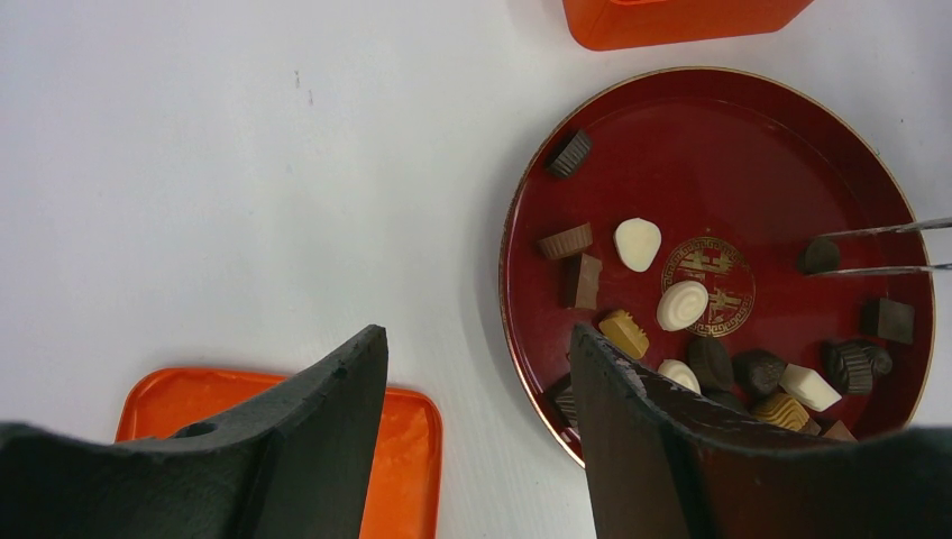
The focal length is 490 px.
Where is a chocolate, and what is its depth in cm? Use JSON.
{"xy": [708, 358], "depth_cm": 31.3}
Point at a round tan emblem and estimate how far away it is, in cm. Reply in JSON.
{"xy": [705, 261], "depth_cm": 33.8}
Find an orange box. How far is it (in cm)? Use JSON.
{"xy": [656, 25], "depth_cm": 33.7}
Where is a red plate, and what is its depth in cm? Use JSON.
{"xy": [725, 160], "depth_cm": 35.2}
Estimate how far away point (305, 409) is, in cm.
8.4
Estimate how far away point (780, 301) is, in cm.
34.0
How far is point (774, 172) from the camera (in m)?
0.356
